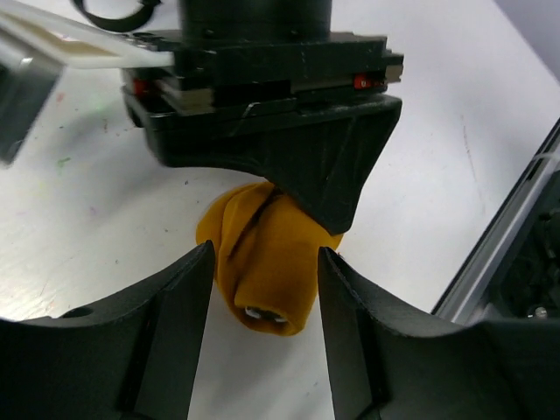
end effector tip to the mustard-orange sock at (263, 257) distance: 2.0cm
